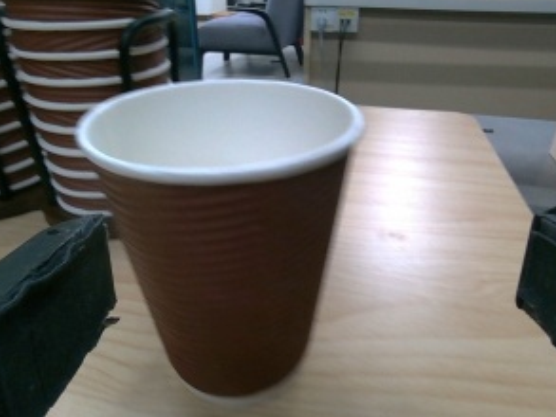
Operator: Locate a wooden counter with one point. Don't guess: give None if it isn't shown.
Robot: column 494, row 54
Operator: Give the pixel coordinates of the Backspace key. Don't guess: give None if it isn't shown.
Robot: None
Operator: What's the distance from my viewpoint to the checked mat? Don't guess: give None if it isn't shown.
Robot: None
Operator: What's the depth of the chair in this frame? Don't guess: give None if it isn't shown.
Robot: 3490 millimetres.
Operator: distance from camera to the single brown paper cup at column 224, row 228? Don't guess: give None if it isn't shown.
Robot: 108 millimetres.
